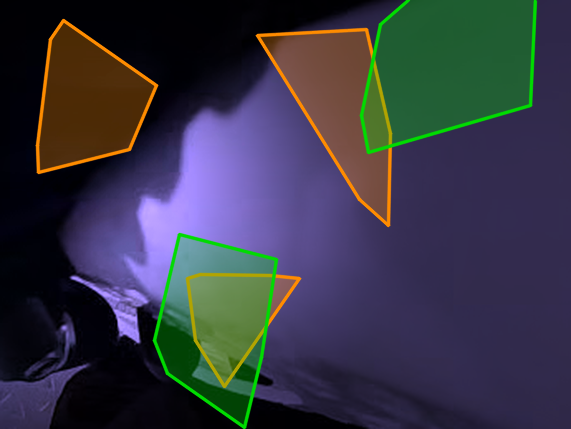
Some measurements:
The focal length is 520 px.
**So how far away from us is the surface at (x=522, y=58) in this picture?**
5 centimeters

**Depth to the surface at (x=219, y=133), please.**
6 centimeters

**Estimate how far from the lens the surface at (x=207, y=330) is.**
8 centimeters

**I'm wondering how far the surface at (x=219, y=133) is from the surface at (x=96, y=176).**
2 centimeters

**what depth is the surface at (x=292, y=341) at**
6 centimeters

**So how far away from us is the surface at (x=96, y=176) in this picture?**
7 centimeters

